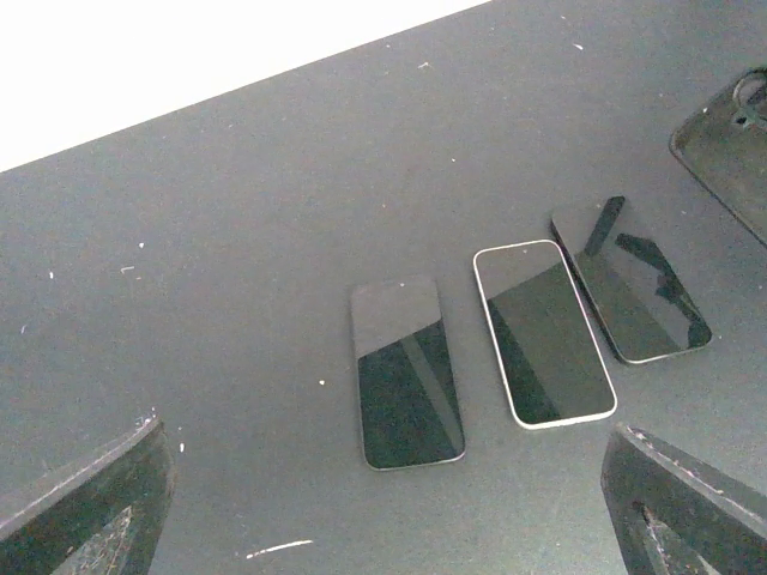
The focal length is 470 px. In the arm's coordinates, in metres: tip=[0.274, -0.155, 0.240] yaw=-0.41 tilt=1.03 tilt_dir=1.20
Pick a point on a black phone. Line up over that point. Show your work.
Black phone: pixel (651, 320)
Spot straight below the gripper: (415, 548)
Offset right in the picture ~ 0.179 m
Offset up in the picture ~ 0.148 m
Picture right, in the arm's axes = (cos(yaw), sin(yaw)) = (cos(-0.41), sin(-0.41)) = (0.917, -0.399)
Picture up, in the arm's axes = (-sin(yaw), cos(yaw)) = (0.399, 0.917)
Move = offset right * picture right + offset up * picture up = 0.179 * (0.917, -0.399) + 0.148 * (0.399, 0.917) = (0.223, 0.064) m
Target = tip + move = (0.274, -0.155) + (0.223, 0.064) = (0.497, -0.091) m
Distance to move = sqrt(0.223**2 + 0.064**2) = 0.232 m
Lined up already (within 0.02 m)? 0.232 >= 0.02, so no
